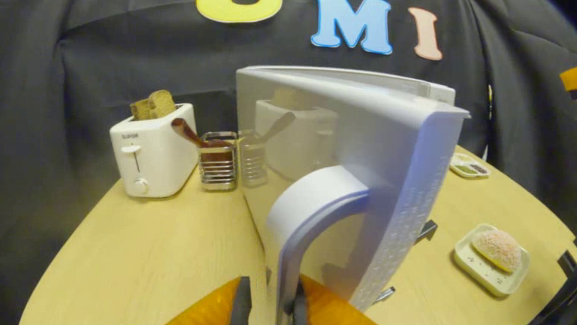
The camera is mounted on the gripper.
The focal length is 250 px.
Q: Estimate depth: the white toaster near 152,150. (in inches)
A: 15.5 inches.
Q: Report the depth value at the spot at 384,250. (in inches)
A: 3.7 inches.
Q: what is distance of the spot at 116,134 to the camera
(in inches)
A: 14.6 inches.
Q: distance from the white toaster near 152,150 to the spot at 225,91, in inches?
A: 18.9 inches.
